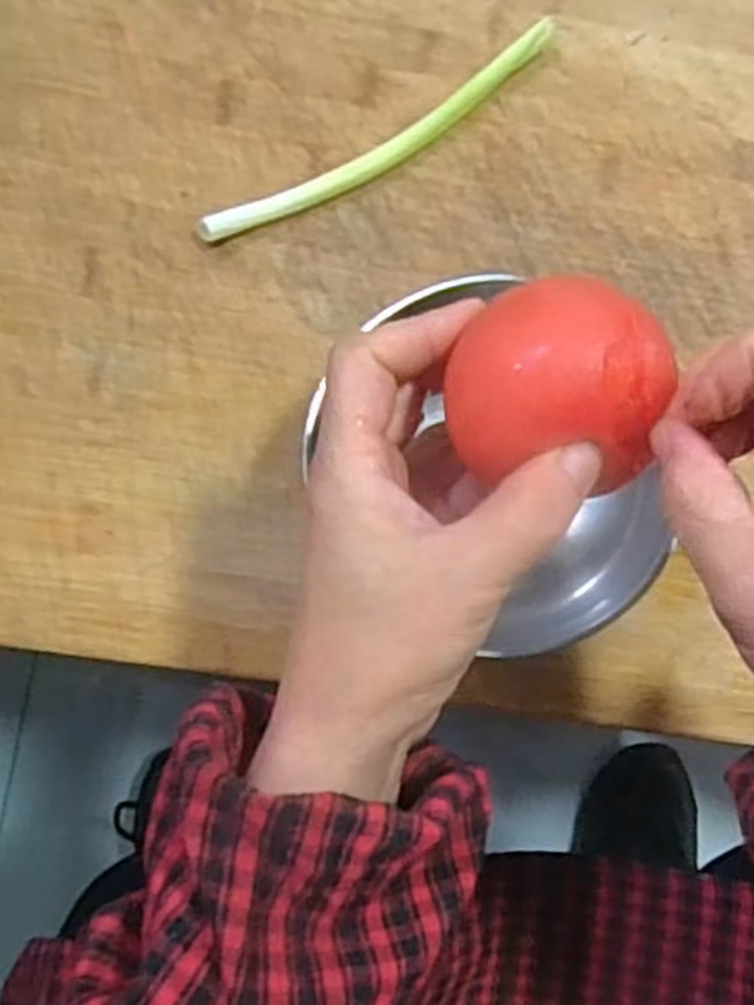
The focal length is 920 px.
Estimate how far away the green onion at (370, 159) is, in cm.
41.1
